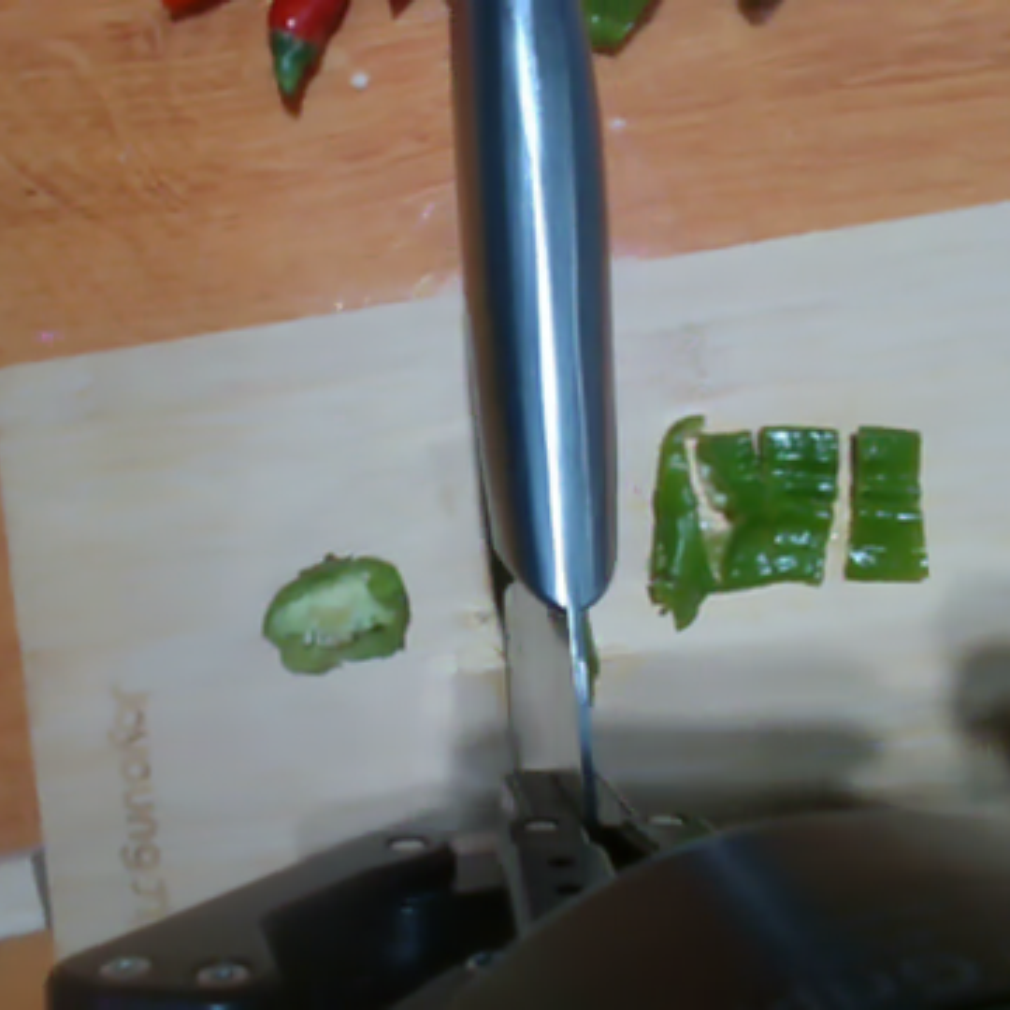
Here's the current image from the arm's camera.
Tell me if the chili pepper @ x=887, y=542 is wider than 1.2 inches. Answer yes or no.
No.
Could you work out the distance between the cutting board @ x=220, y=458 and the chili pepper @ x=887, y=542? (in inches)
6.3 inches.
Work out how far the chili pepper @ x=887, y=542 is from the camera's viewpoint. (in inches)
11.6 inches.
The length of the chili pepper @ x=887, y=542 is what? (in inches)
1.4 inches.
